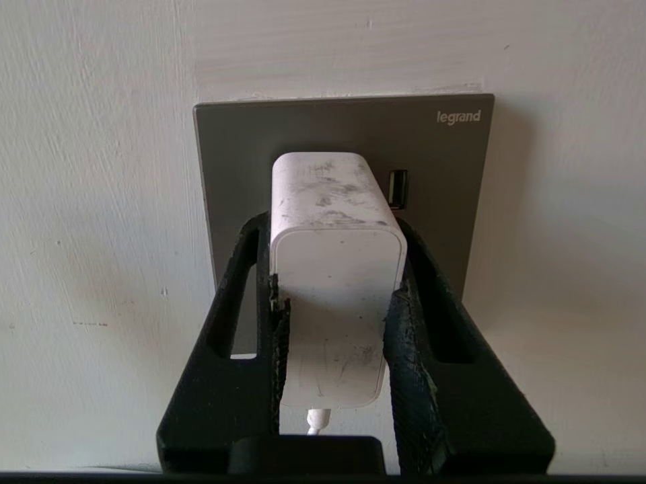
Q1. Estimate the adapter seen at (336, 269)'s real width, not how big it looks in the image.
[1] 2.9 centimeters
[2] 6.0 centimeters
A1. 1

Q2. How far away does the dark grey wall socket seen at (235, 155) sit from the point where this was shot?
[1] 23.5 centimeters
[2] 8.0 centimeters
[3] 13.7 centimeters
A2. 3

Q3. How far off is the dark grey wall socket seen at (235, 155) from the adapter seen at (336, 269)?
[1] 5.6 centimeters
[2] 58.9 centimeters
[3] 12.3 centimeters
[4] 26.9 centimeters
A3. 1

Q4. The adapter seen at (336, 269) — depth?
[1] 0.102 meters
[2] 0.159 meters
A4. 1

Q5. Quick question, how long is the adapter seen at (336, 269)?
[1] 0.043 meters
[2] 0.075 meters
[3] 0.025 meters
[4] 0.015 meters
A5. 2

